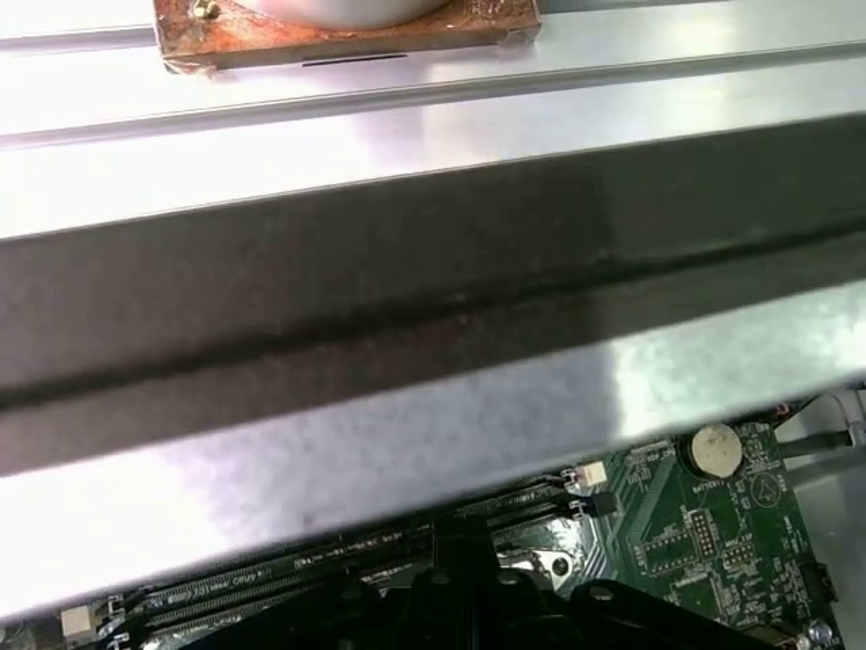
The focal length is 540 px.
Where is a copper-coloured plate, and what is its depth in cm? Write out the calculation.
Pixel: (233, 37)
Opposite edges: (158, 35), (535, 35)
Size in pixels = 535 − 158 = 377 px
Actual size ≈ 15.3 cm
Depth = focal length × actual size ÷ size in pixels = 540 × 15.3 ÷ 377 = 21.9 cm
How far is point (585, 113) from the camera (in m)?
0.232
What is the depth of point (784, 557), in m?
0.192
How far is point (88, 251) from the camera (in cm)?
2.7
